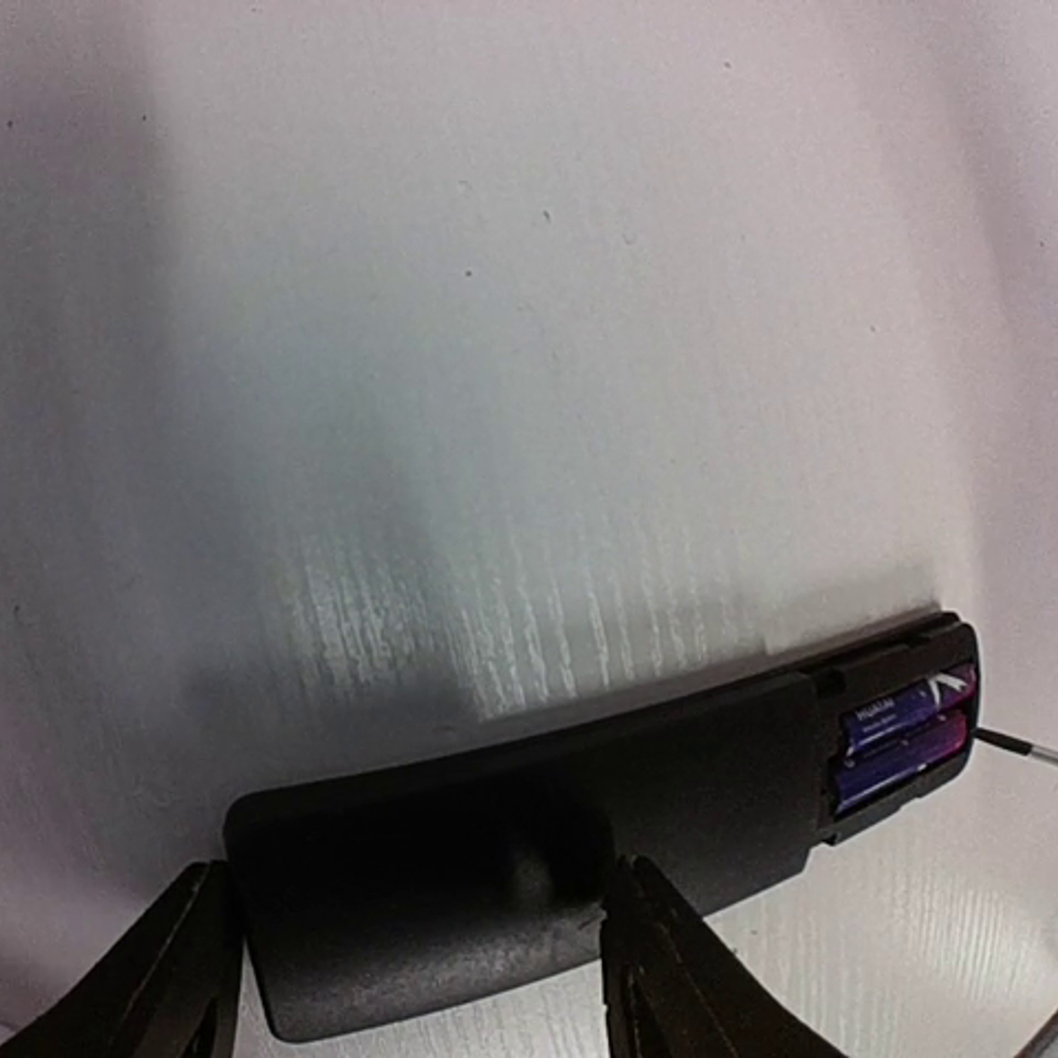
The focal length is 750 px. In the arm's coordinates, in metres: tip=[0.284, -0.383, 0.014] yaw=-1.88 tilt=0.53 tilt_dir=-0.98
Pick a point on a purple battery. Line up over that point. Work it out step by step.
Purple battery: pixel (904, 710)
Spot straight below the gripper: (419, 904)
Gap right in the picture ≈ 0.095 m
Gap up in the picture ≈ 0.016 m
Picture right, in the arm's axes = (cos(yaw), sin(yaw)) = (cos(-1.88), sin(-1.88)) = (-0.304, -0.953)
Picture up, in the arm's axes = (-sin(yaw), cos(yaw)) = (0.953, -0.304)
Move = gap right · picture right + gap up · picture up = 0.095 · (-0.304, -0.953) + 0.016 · (0.953, -0.304) = (-0.014, -0.095) m
Target = tip + move = (0.284, -0.383) + (-0.014, -0.095) = (0.270, -0.478) m
Distance to move = √((-0.014)² + (-0.095)²) = 0.096 m
Lined up before the move (within 0.02 m)? 0.096 ≥ 0.02, so no
